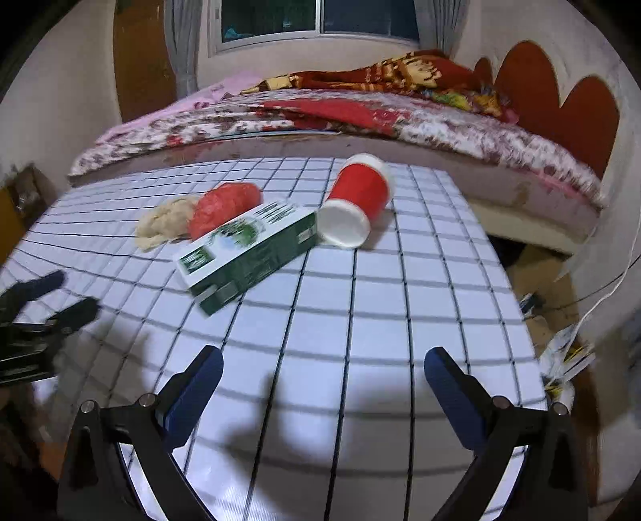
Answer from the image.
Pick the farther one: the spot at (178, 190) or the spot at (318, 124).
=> The spot at (318, 124)
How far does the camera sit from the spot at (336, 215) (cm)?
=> 21.4 cm
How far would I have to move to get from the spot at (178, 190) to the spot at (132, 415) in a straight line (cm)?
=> 40.6 cm
